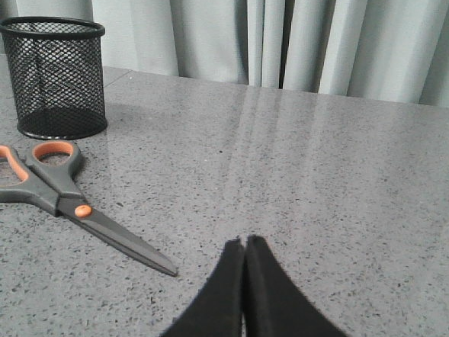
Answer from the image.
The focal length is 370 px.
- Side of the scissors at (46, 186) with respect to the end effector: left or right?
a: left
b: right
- a
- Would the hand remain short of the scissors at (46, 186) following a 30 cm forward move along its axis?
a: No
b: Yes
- a
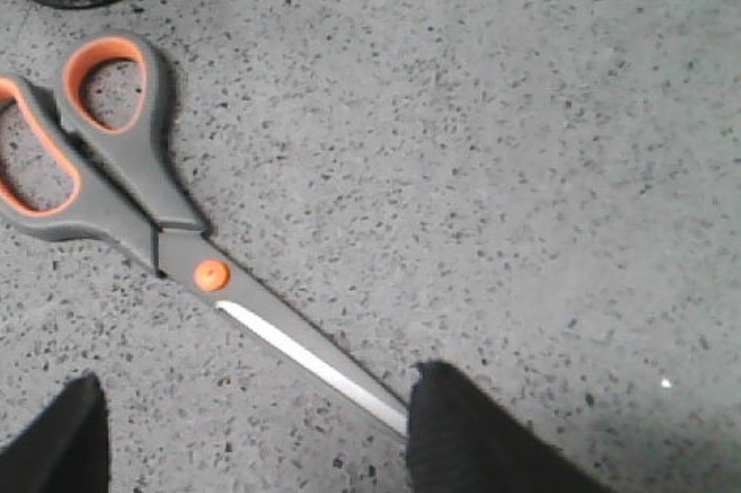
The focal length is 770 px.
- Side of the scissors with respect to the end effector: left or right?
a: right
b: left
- b
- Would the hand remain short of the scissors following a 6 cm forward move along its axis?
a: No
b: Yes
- b
